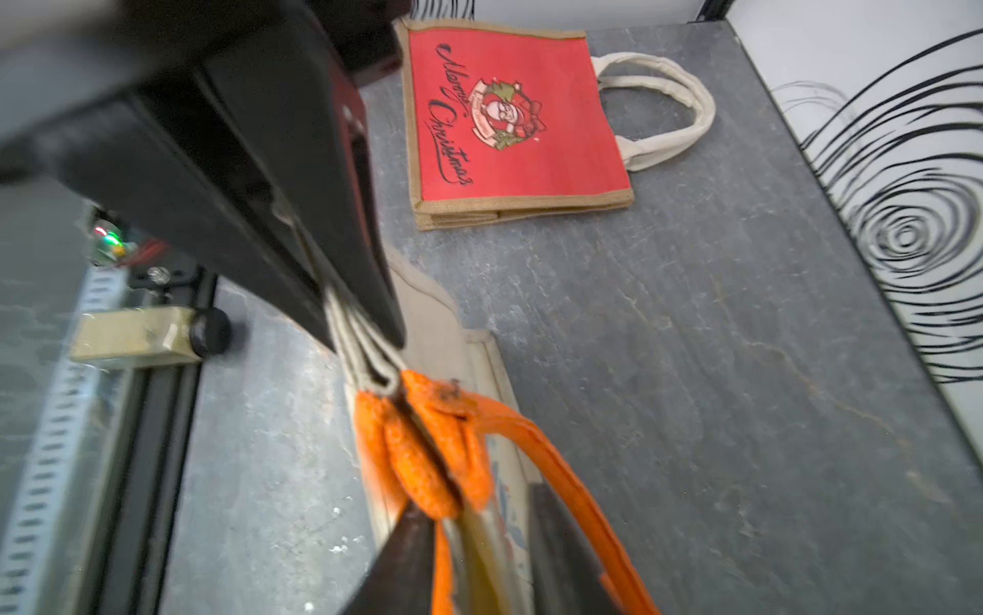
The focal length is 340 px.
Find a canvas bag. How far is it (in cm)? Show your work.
Position in the image: (513, 146)
Endpoints: (407, 125), (713, 101)
Size in pixels = √((713 − 407)² + (125 − 101)²) = 307 px
Actual size ≈ 37.8 cm
Distance from the camera = focal length × actual size ÷ size in pixels = 340 × 37.8 ÷ 307 = 41.9 cm
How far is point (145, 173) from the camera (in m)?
0.07
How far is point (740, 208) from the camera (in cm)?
40.7
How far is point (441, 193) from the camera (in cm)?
36.8
